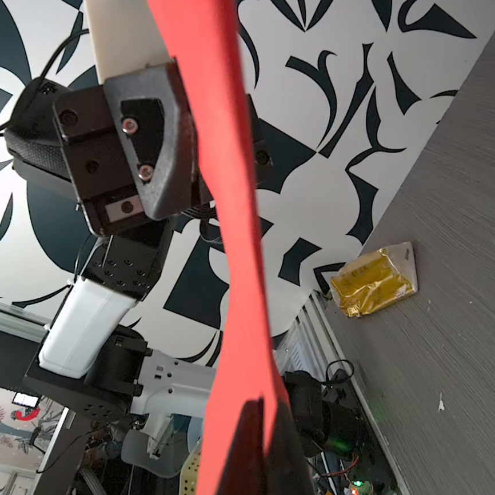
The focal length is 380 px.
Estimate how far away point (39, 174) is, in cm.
25.4
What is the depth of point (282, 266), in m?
0.823
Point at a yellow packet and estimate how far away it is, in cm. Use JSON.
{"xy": [375, 281], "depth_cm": 64.2}
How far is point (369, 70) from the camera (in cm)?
71.8
